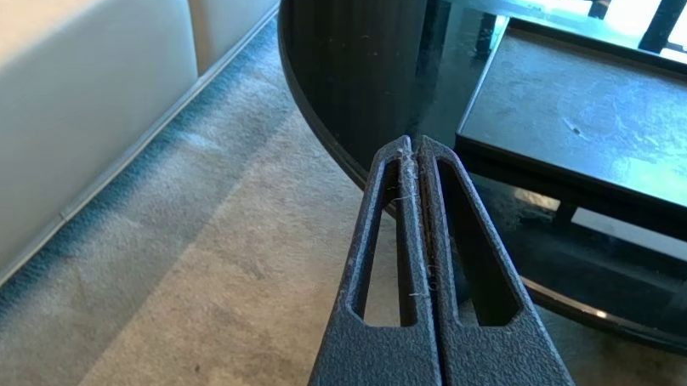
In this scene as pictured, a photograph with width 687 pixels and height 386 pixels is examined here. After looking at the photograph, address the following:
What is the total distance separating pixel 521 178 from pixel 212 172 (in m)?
0.749

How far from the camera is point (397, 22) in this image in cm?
69.9

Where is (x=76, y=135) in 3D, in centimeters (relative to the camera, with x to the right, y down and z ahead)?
(-38.7, -8.3, 82.2)

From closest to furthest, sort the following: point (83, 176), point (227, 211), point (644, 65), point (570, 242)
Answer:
1. point (570, 242)
2. point (644, 65)
3. point (83, 176)
4. point (227, 211)

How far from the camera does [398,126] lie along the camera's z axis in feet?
1.865

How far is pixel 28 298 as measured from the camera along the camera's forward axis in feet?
3.037

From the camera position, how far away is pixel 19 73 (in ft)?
2.242

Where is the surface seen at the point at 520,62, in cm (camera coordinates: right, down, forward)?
(20.5, -15.1, 64.0)

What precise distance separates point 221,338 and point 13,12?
53.8cm

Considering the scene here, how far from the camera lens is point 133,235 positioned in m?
1.022

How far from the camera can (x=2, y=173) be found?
71.2 cm

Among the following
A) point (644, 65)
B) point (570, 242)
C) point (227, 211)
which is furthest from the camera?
point (227, 211)

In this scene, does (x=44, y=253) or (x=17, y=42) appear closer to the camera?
(x=17, y=42)

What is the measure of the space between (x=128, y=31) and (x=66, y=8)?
0.124 meters

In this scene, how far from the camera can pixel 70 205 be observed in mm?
861

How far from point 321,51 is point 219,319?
1.584 ft

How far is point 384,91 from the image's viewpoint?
60.6 cm

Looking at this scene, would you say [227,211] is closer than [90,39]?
No

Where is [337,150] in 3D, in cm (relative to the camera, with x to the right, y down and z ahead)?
(-0.7, -4.1, 54.3)

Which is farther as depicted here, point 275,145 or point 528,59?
point 275,145

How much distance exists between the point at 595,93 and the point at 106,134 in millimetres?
709

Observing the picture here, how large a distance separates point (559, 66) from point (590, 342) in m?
0.484

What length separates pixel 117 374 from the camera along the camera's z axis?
0.843 metres
